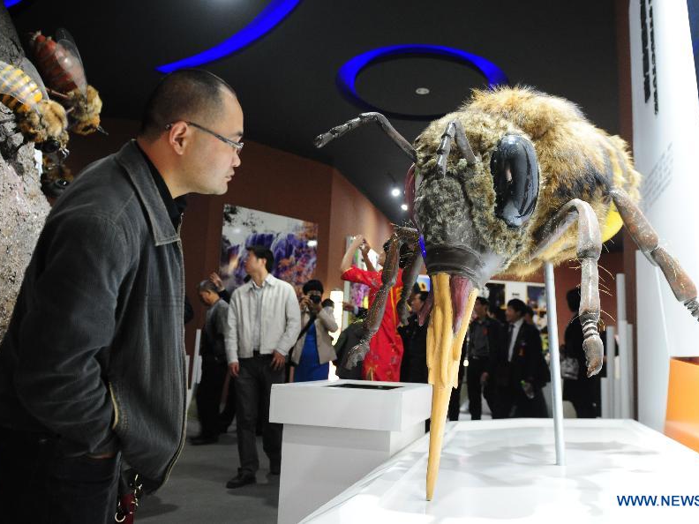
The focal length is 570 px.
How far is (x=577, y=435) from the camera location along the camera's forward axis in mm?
2385

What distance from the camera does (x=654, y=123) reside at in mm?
2586

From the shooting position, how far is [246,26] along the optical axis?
5714 mm

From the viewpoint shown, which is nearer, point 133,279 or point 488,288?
point 133,279

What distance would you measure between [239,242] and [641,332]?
6.43 m

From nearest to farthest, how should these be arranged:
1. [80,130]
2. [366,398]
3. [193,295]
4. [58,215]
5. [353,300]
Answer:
[58,215] → [366,398] → [80,130] → [193,295] → [353,300]

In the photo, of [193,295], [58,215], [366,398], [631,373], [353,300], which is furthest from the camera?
[353,300]

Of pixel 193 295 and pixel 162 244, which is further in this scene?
pixel 193 295

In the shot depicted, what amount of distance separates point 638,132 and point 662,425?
1506 millimetres

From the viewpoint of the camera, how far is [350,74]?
6778 mm

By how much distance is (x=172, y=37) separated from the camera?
594 cm

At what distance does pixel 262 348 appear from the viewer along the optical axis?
4.33m

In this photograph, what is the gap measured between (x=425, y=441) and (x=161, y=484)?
117 cm

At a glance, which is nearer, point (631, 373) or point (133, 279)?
point (133, 279)

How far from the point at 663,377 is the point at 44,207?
375 cm

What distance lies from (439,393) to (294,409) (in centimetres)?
91

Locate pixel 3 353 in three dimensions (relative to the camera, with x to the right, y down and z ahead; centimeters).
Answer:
(-77, 20, 127)

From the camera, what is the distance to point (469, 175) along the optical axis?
1.20m

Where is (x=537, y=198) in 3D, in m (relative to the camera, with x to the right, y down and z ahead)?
(0.42, -0.14, 1.27)

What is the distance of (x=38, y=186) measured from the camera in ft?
12.5

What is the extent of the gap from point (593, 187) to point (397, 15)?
168 inches

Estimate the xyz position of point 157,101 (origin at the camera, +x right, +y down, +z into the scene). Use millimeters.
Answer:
(-477, -400, 1421)

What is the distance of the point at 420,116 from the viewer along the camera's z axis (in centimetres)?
752
